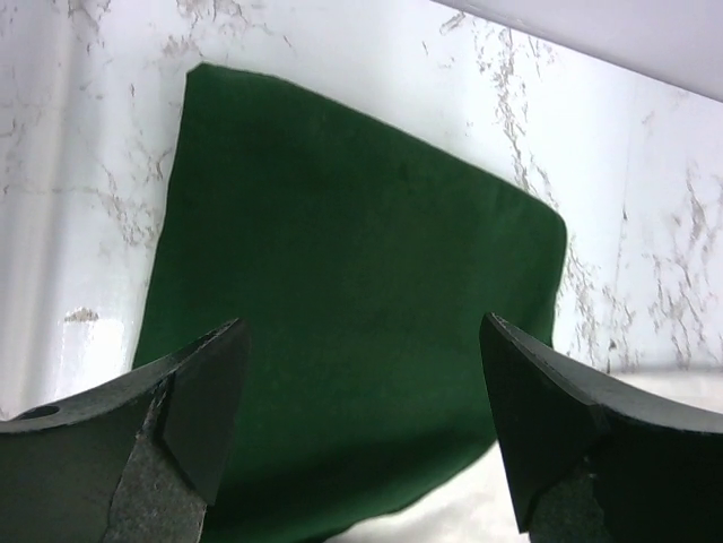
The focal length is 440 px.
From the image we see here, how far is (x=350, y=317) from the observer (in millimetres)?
219

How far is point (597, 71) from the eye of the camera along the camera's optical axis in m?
0.268

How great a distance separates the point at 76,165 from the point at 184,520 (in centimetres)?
14.7

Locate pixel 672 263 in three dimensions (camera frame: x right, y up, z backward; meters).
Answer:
(0.210, 0.007, -0.301)

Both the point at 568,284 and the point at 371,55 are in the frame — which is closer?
the point at 371,55

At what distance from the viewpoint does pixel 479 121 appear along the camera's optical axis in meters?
0.241

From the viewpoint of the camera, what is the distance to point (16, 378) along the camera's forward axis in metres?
0.173

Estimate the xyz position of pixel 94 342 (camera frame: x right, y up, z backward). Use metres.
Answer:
(-0.113, -0.029, -0.182)

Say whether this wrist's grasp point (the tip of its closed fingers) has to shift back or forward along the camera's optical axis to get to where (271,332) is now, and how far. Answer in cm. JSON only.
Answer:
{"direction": "forward", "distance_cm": 5.7}

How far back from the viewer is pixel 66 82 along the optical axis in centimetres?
17.3

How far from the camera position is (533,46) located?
251mm

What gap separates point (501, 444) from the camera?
129mm

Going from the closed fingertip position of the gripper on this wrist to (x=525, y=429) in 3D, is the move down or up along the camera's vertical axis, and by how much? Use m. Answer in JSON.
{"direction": "down", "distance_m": 0.020}

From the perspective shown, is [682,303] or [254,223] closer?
[254,223]

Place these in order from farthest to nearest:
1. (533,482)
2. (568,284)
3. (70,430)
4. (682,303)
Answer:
(682,303)
(568,284)
(533,482)
(70,430)

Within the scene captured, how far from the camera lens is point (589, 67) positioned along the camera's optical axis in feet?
0.873

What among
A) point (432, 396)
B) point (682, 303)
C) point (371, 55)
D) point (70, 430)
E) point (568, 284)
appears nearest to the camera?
point (70, 430)

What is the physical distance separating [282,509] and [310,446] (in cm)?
3.1

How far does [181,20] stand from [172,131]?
4.7 centimetres

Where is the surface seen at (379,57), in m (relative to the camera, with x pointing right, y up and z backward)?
(0.006, 0.107, -0.218)

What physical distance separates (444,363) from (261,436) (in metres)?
0.101

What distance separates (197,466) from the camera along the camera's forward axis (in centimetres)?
10.4

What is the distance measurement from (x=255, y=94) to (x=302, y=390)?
0.138 m

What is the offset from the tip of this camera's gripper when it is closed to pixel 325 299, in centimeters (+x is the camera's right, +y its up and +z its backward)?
(-1.9, 0.6, -6.5)

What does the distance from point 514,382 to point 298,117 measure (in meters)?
0.149

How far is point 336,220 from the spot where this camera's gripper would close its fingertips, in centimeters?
7.9

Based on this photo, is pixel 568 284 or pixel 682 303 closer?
pixel 568 284
